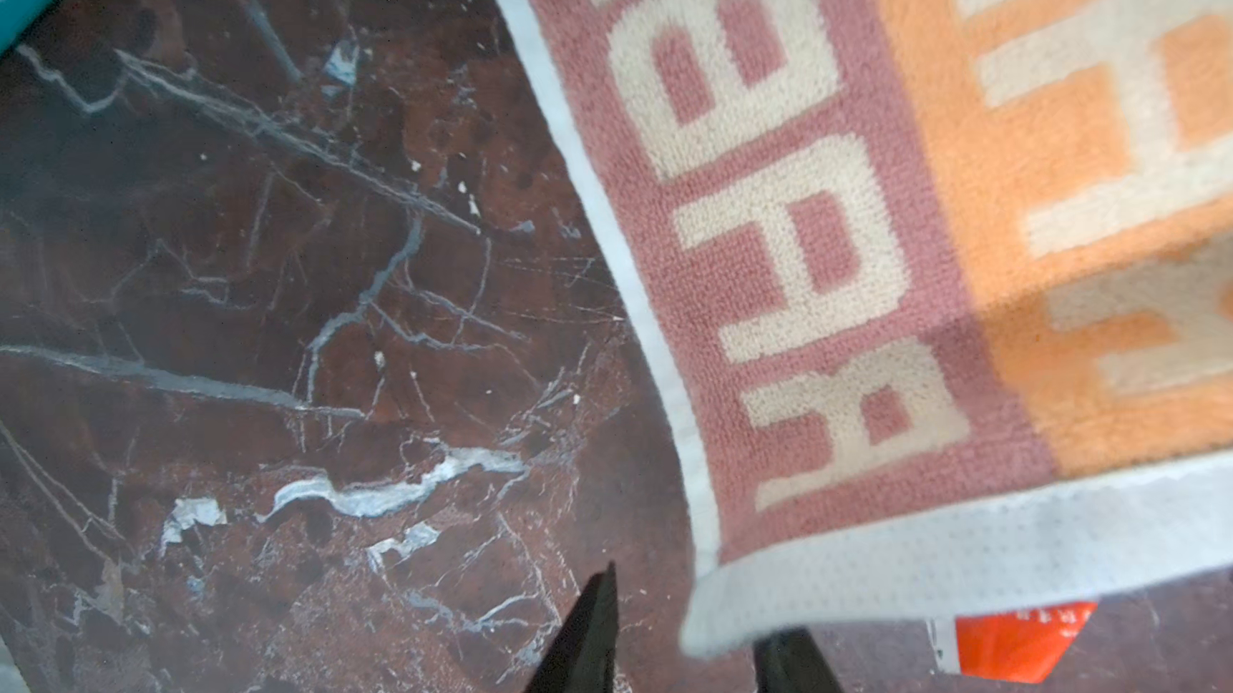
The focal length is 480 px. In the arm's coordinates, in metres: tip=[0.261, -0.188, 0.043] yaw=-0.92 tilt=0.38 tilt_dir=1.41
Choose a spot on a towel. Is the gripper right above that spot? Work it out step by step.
Towel: pixel (969, 152)
Going straight down, the gripper lands at: (709, 522)
Gap right in the picture ≈ 0.050 m
Gap up in the picture ≈ 0.080 m
Picture right, in the arm's axes = (cos(yaw), sin(yaw)) = (cos(-0.92), sin(-0.92)) = (0.606, -0.796)
Picture up, in the arm's axes = (-sin(yaw), cos(yaw)) = (0.796, 0.606)
Move = gap right · picture right + gap up · picture up = 0.050 · (0.606, -0.796) + 0.080 · (0.796, 0.606) = (0.094, 0.009) m
Goal = tip + move = (0.261, -0.188) + (0.094, 0.009) = (0.355, -0.179) m
Length of the move = √(0.094² + 0.009²) = 0.094 m
Lined up (within 0.02 m)? 0.094 ≥ 0.02, so no
